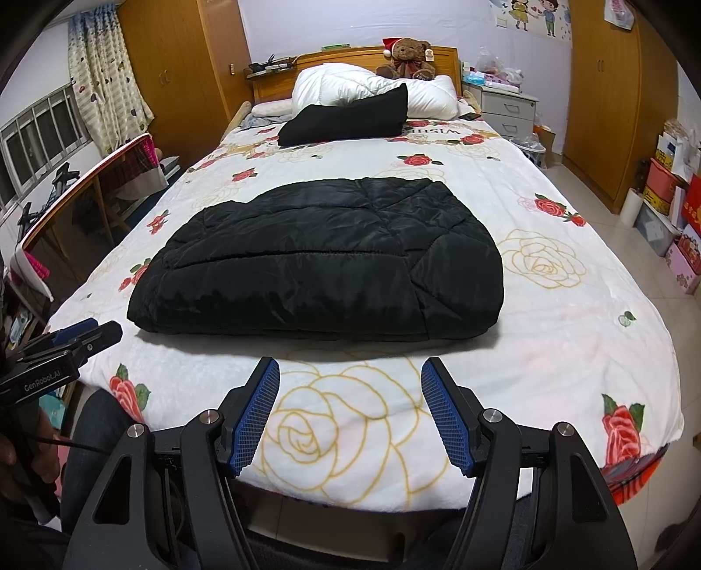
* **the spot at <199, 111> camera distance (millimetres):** 1231
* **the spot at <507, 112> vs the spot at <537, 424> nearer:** spot at <537, 424>
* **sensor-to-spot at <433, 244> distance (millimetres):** 257
